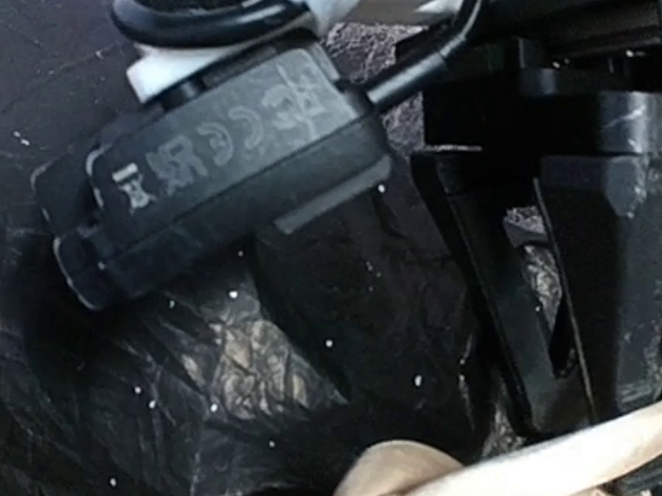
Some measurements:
Question: Tell me the depth offset from pixel (196,52) to pixel (154,365). (in centimetres) Return JSON.
Answer: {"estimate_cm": 6.6}

Question: Tell me the depth offset from pixel (292,113) to pixel (426,355). (in centimetres) Return JSON.
Answer: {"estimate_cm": 8.1}

Question: Is pixel (208,61) at less than 3 cm from the camera? Return JSON.
Answer: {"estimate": false}

